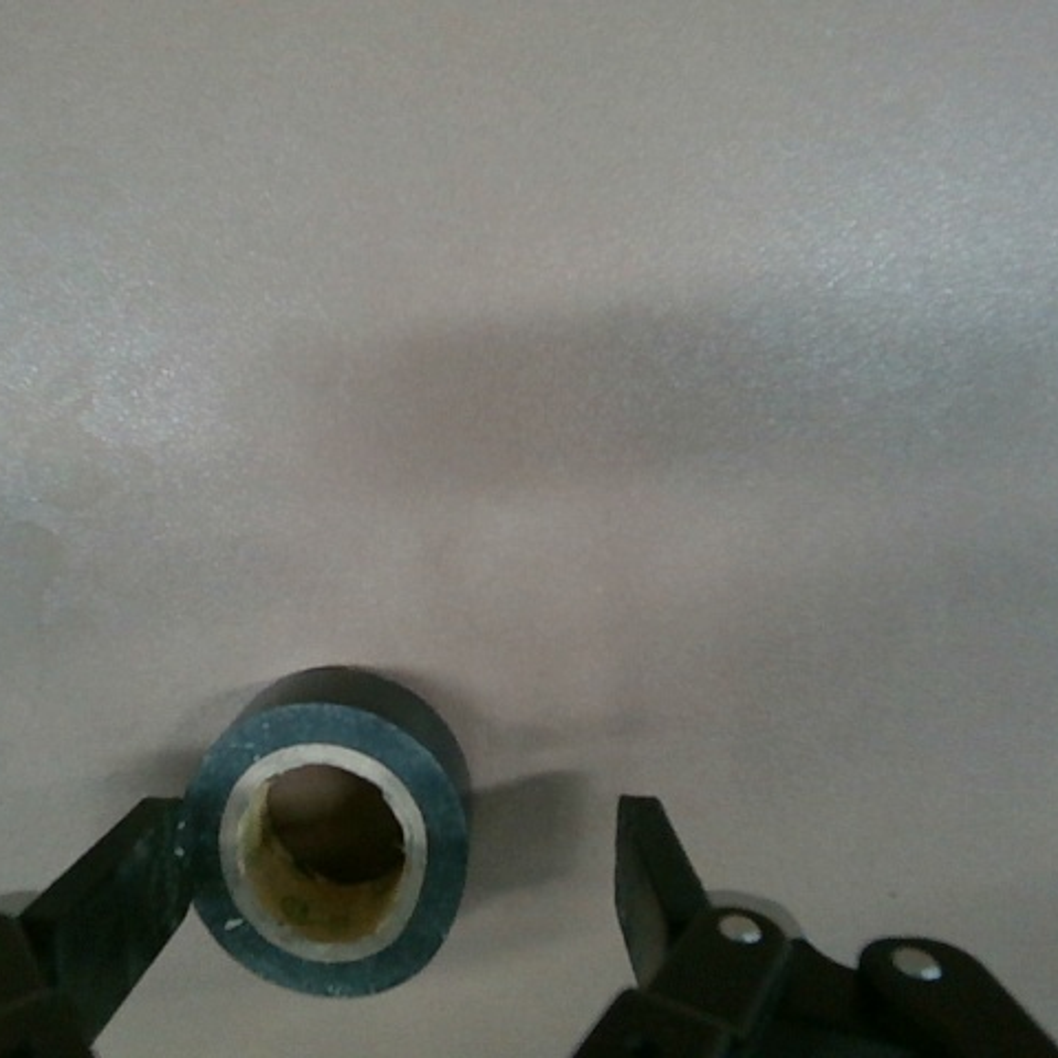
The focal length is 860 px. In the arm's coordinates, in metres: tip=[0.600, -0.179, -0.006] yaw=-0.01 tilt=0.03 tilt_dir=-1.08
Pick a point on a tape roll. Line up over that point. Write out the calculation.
Tape roll: at (333, 834)
Spot straight below the gripper: (400, 861)
Error right in the image ≈ -0.012 m
Error up in the image ≈ 0.008 m
Image right, in the arm's axes = (cos(yaw), sin(yaw)) = (cos(-0.01), sin(-0.01)) = (1.000, -0.010)
Image up, in the arm's axes = (-sin(yaw), cos(yaw)) = (0.010, 1.000)
Move = error right × image right + error up × image up = -0.012 × (1.000, -0.010) + 0.008 × (0.010, 1.000) = (-0.012, 0.008) m
Goal = tip + move = (0.600, -0.179) + (-0.012, 0.008) = (0.588, -0.171) m
Distance to move = √((-0.012)² + 0.008²) = 0.014 m
Lined up before moving (within 0.02 m)? 0.014 < 0.02, so yes
